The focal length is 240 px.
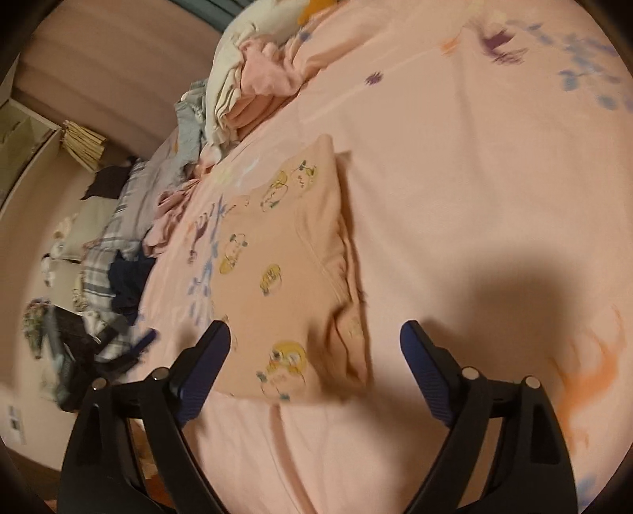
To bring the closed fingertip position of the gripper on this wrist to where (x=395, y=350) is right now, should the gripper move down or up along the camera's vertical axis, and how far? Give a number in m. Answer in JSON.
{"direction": "down", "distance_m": 0.019}

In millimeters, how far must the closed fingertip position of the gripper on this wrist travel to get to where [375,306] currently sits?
45

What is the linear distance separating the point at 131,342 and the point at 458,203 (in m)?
0.988

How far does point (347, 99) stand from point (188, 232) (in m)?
0.437

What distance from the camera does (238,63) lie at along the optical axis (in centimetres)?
32.1

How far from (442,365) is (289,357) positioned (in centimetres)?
12.0

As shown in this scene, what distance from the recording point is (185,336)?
33.9 centimetres

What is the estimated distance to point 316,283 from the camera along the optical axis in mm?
171

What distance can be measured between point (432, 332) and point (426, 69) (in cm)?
27.2

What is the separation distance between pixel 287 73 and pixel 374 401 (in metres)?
0.479

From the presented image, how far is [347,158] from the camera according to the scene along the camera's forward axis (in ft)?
0.738

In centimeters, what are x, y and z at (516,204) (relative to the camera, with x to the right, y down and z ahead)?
(12.1, -3.3, 10.9)

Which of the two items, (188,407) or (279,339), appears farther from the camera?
(279,339)

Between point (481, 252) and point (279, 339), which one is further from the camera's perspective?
point (279, 339)

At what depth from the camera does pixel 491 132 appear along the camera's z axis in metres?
0.128

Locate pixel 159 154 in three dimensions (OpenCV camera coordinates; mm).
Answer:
(-851, -561, 1013)

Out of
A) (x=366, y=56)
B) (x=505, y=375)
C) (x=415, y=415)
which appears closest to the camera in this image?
(x=505, y=375)

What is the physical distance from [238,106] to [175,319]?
0.428m

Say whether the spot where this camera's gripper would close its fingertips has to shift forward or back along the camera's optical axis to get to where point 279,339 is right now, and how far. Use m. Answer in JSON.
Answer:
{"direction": "forward", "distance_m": 0.048}

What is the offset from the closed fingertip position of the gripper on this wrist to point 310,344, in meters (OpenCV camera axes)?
(-0.006, 0.023, 0.031)

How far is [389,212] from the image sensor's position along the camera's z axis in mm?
173

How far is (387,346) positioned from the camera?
13.9 centimetres

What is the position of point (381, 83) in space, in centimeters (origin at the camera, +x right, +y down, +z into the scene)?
(7.9, -21.6, 23.5)

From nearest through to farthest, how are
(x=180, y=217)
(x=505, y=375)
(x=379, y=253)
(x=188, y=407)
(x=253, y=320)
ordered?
(x=188, y=407) → (x=505, y=375) → (x=379, y=253) → (x=253, y=320) → (x=180, y=217)

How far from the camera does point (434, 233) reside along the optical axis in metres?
0.143

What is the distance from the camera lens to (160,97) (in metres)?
0.972

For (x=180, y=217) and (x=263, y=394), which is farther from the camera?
(x=180, y=217)
